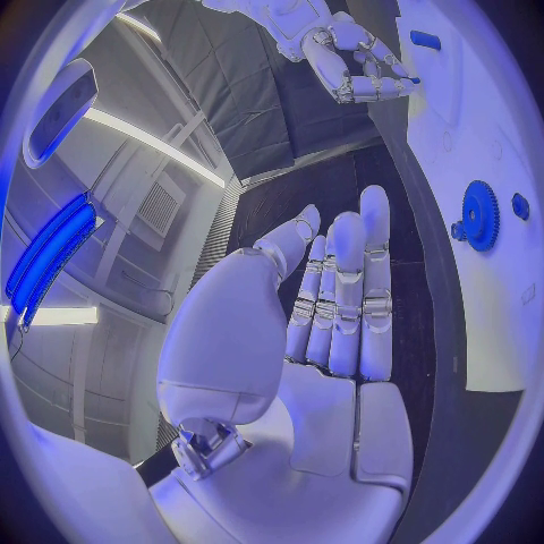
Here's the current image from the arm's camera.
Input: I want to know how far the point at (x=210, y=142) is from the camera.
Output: 1898 millimetres
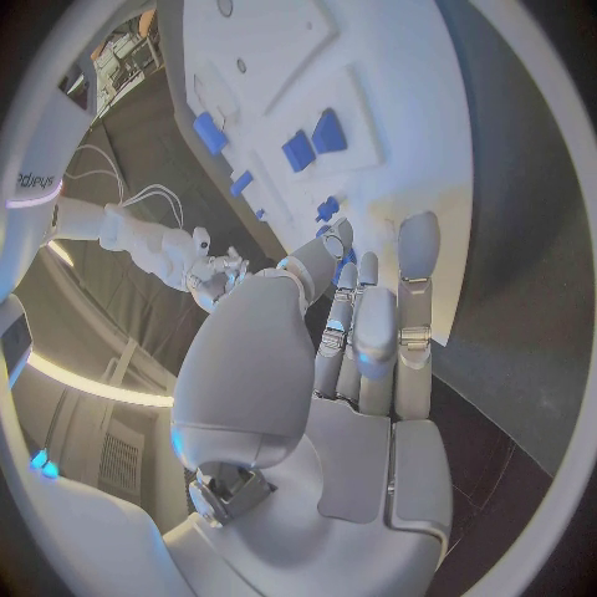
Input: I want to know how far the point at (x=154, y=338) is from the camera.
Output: 1088 millimetres
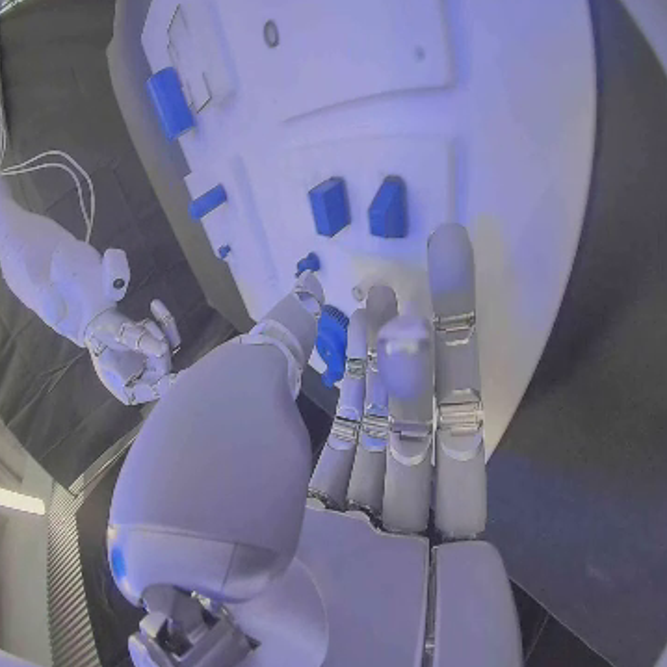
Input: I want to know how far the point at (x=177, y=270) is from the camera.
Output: 1033 millimetres
